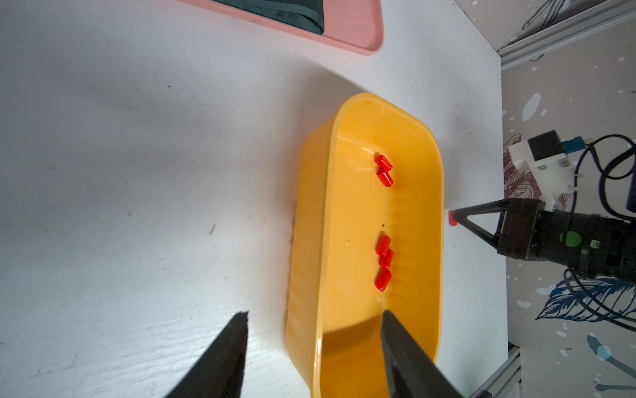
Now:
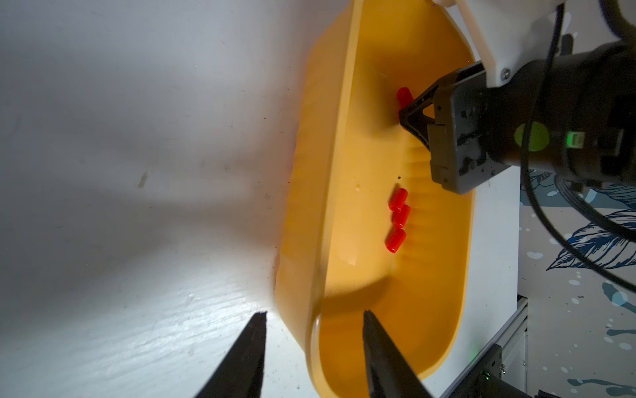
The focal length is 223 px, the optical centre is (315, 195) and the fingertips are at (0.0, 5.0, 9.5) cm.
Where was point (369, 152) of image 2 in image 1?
[356, 204]
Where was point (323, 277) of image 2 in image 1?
[323, 312]
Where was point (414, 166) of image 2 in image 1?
[395, 215]
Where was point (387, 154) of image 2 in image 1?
[371, 205]
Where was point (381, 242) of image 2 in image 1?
[371, 283]
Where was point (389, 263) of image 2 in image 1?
[378, 301]
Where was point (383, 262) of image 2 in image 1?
[374, 301]
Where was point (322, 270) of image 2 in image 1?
[323, 305]
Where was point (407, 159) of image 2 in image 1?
[388, 209]
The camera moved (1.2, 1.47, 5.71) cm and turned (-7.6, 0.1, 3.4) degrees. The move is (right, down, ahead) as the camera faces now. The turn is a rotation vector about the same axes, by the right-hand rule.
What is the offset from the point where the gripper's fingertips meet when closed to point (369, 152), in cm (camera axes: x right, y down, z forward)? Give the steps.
Match in image 1: (356, 204)
Lens distortion: small, but non-square pixels can throw off triangulation
Depth by eye: about 19.2 cm
Right of the camera: about 4.7 cm
Down from the camera: about -3.4 cm
From the fingertips = (right, down, depth) - fingertips = (4.7, -3.4, 19.2) - (0.0, 5.0, 9.5) = (4.7, -8.4, 9.7) cm
Between the fingers? no
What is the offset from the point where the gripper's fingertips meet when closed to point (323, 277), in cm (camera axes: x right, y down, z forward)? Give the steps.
Match in image 1: (323, 312)
Lens distortion: small
With the camera's turn undone = (323, 312) rotated by (7.6, -0.1, -3.4) degrees = (328, 276)
Shift in x = 328 - 323 = 5 px, too small to triangulate
Depth by eye: about 9.7 cm
Right of the camera: about 0.4 cm
Down from the camera: about 3.3 cm
From the fingertips = (right, down, depth) - fingertips = (0.4, 3.3, 9.7) - (0.0, 5.0, 9.5) = (0.4, -1.7, 0.2) cm
Between the fingers? maybe
